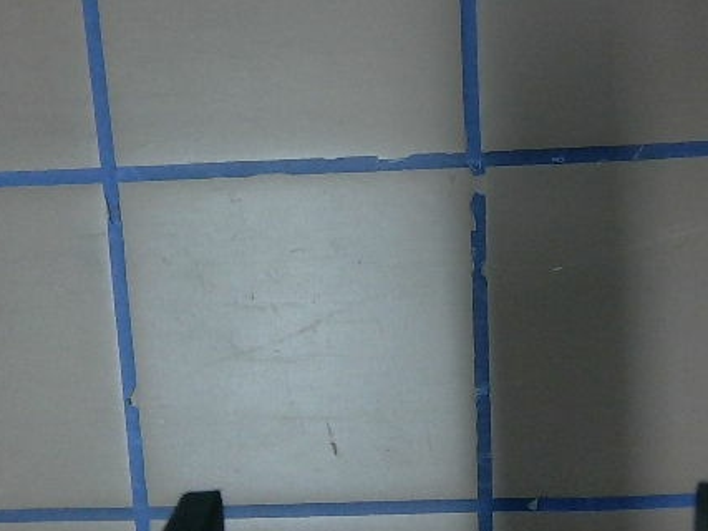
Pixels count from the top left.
What's the straight distance from the surface at column 418, row 423 over to the surface at column 211, row 98? Reply in plain English. Answer: Roughly 258 mm in a straight line.
Along the viewing direction, how far away is the surface at column 418, row 423? Reply in plain English. Answer: About 531 mm.
Estimate depth: the surface at column 123, row 105. Reply in plain English. Answer: 505 mm, roughly.
How far back from the lens is the surface at column 332, row 62? Reply in plain English. Answer: 488 mm or so.
